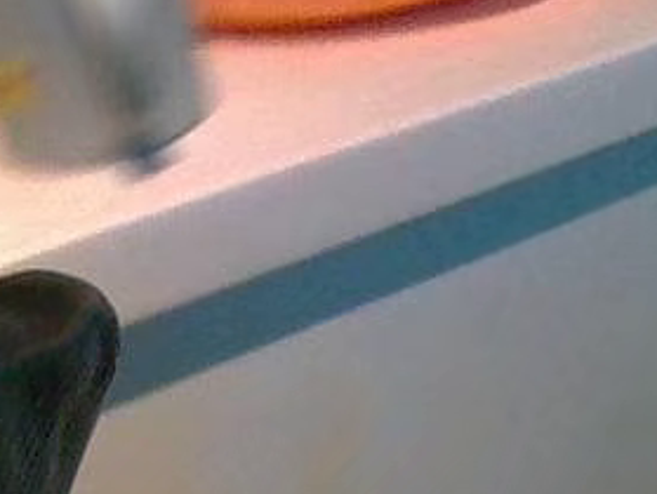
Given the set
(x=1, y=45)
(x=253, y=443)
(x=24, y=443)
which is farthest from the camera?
(x=253, y=443)

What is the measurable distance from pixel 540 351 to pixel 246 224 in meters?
0.158

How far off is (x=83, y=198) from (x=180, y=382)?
0.228 feet

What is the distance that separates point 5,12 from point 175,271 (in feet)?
0.291

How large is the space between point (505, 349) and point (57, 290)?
0.306 m

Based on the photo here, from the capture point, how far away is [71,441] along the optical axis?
91 millimetres

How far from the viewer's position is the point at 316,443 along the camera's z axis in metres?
0.360

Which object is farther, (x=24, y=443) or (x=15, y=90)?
(x=15, y=90)

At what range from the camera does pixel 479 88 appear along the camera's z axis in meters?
0.319

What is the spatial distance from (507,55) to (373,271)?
3.58 inches

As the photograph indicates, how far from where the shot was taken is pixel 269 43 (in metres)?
0.383

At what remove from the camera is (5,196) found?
30.6cm

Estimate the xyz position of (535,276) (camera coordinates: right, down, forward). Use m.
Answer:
(0.080, 0.011, 0.369)

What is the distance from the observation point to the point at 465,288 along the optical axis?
0.356 m

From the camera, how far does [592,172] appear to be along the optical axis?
355mm

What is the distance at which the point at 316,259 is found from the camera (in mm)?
318

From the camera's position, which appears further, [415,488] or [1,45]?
[415,488]

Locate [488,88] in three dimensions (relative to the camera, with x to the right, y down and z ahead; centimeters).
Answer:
(5.3, -5.3, 31.8)

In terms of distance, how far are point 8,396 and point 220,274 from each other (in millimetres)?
217

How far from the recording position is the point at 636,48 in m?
0.330

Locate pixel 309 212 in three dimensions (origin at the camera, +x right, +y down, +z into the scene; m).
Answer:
(-0.005, -0.011, 0.297)

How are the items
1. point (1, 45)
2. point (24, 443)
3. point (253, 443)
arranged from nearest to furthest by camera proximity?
point (24, 443) < point (1, 45) < point (253, 443)

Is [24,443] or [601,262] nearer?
[24,443]
